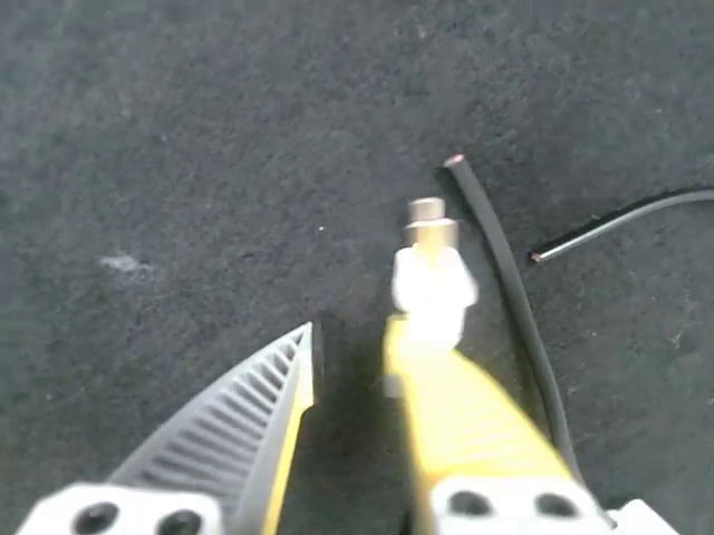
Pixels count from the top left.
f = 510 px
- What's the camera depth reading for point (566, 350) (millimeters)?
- 155 mm.
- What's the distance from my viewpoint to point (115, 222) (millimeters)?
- 114 mm.
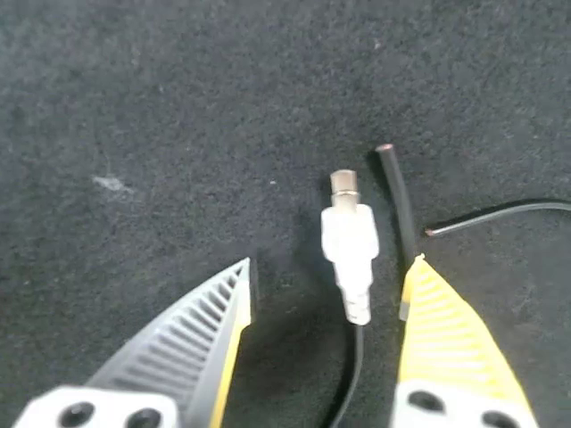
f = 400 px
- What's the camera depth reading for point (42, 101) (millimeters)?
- 103 mm.
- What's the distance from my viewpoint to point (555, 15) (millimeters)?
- 134 mm.
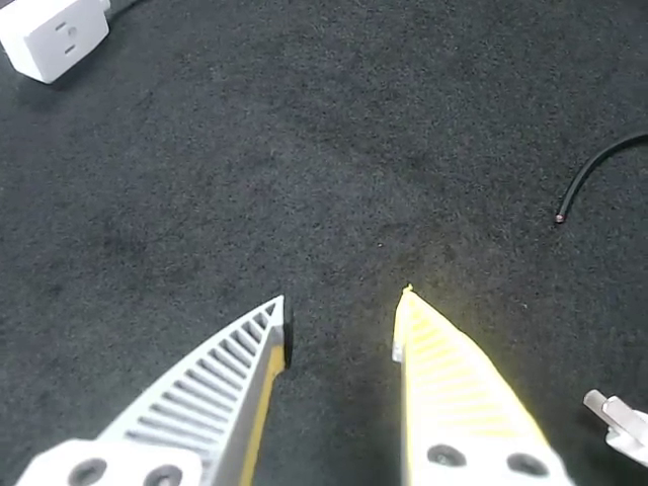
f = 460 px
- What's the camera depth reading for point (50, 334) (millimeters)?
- 165 mm.
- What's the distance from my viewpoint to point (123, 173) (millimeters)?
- 198 mm.
